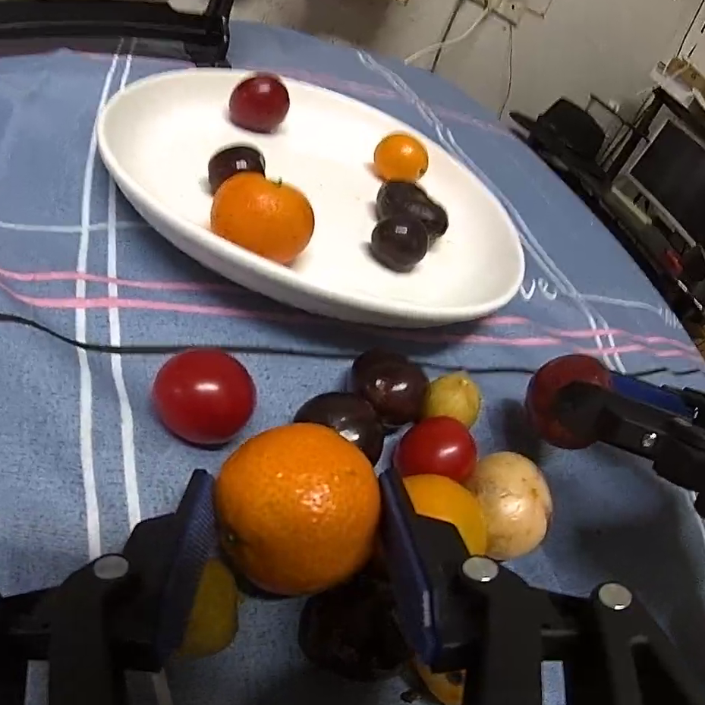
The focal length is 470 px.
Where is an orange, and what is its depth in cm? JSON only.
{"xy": [295, 497], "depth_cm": 10.3}
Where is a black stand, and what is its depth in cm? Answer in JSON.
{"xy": [51, 17], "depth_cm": 29.0}
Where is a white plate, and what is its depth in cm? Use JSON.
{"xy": [161, 127], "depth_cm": 25.0}
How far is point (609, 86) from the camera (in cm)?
107.4
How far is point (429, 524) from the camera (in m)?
0.09
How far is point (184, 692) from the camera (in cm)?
9.9
